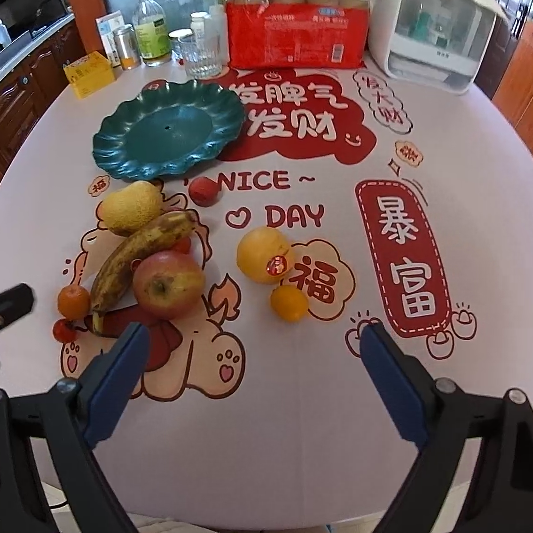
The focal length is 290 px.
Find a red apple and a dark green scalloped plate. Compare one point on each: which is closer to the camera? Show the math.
Red apple: at (168, 284), depth ≈ 23.9 cm
Dark green scalloped plate: at (170, 134), depth ≈ 40.3 cm
Compare the depths: 23.9 < 40.3
Closer to the camera: red apple
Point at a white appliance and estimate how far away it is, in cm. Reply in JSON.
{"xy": [433, 30], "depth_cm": 38.3}
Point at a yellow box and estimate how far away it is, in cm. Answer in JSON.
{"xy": [89, 74], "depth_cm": 47.8}
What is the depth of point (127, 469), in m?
0.200
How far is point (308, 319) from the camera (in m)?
0.276
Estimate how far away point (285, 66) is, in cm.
50.1
